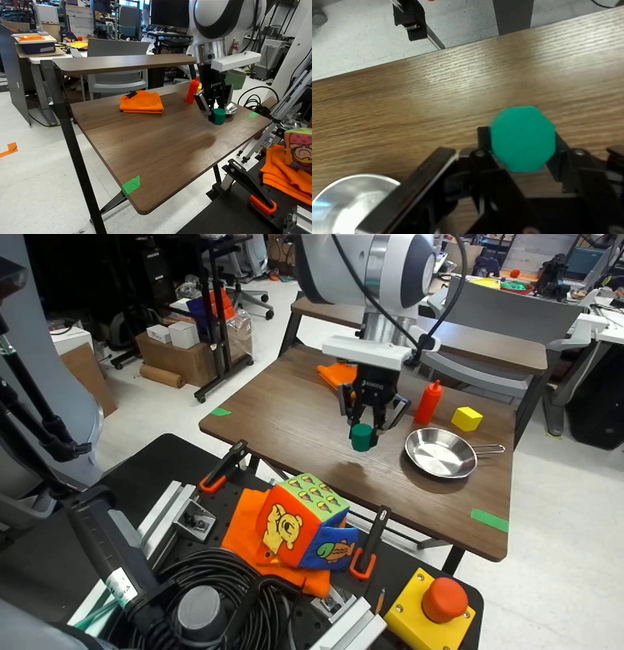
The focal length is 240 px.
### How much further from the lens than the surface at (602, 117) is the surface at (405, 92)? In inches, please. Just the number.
1.4

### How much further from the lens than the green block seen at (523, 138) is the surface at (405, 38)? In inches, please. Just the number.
34.9

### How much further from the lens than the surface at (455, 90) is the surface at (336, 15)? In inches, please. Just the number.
34.1

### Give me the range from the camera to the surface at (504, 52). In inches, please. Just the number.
8.9

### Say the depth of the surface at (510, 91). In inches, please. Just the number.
8.8

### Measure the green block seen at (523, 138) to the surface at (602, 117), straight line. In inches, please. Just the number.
4.4

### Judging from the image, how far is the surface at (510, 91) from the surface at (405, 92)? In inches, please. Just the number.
4.1

